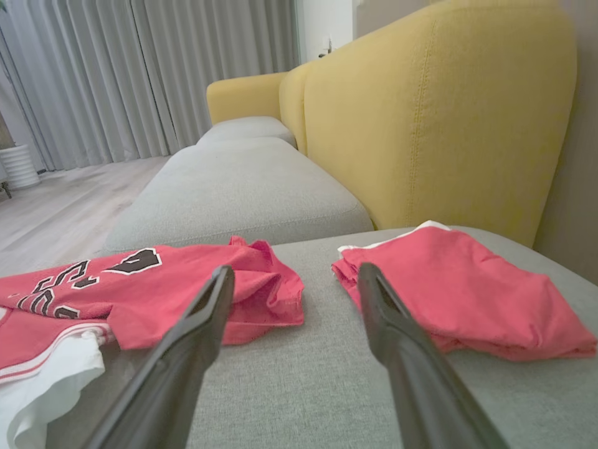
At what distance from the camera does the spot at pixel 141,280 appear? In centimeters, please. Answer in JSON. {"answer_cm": 27.6}
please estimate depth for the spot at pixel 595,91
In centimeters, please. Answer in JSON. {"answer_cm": 50.5}
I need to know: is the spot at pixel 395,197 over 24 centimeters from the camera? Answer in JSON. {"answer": true}
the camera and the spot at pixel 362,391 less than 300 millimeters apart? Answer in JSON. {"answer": true}
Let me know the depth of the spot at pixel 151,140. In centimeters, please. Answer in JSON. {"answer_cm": 335.2}
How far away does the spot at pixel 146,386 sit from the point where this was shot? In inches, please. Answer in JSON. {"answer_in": 2.4}
